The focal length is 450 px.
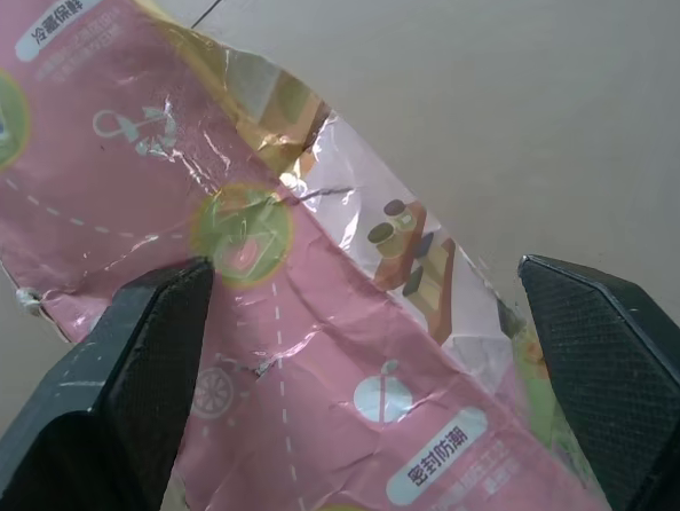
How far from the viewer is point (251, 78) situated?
112mm

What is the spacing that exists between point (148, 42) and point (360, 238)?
0.069m

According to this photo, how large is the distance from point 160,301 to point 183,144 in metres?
0.048

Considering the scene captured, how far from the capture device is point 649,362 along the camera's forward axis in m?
0.068

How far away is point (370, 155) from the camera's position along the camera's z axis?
115mm

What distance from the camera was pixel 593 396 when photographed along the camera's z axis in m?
0.074

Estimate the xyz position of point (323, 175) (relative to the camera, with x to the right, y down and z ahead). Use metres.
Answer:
(-0.004, -0.019, 0.108)

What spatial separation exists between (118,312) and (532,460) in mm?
80

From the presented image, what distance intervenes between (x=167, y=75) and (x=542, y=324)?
3.99 inches

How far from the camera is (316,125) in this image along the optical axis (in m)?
0.114

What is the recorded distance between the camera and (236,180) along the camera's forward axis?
4.33 inches

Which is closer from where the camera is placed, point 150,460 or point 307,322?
point 150,460

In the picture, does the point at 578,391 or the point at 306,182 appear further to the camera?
the point at 306,182

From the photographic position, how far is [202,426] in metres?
0.100

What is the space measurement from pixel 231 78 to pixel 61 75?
1.56 inches

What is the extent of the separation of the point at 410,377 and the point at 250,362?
3.7cm

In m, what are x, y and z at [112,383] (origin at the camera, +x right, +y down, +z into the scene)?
(-0.031, 0.017, 0.061)

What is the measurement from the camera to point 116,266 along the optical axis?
107mm

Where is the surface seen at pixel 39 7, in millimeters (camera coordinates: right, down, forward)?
(-71, -59, 104)

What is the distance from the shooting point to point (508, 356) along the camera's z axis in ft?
0.339
